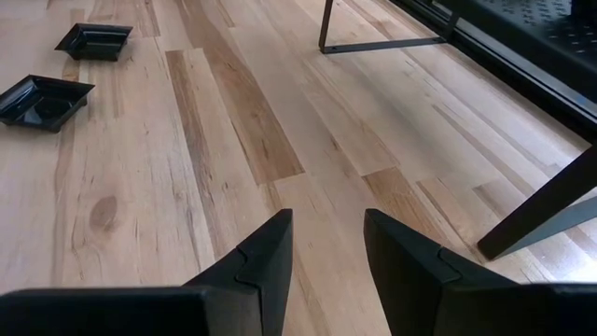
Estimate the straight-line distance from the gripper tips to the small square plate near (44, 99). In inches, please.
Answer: About 12.3 inches
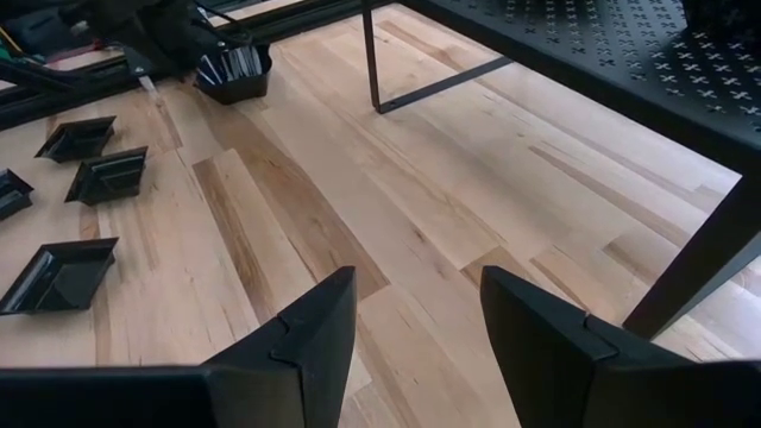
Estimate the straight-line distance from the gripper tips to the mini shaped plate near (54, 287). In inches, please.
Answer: About 12.3 inches
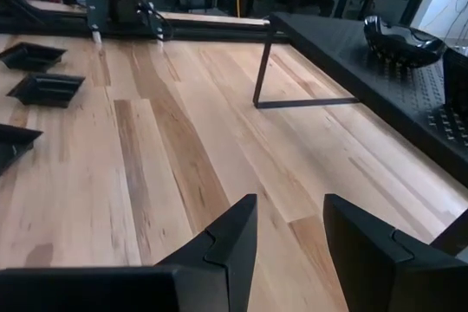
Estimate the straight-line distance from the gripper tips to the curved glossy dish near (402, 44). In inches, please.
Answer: About 8.8 inches
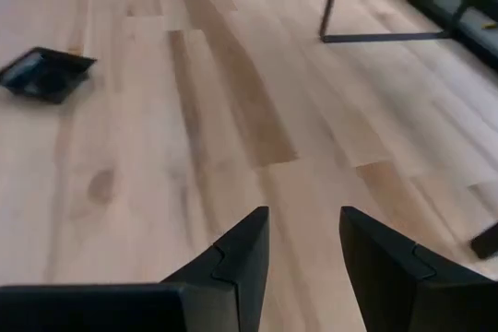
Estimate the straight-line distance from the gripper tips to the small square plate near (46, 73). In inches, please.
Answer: About 11.9 inches
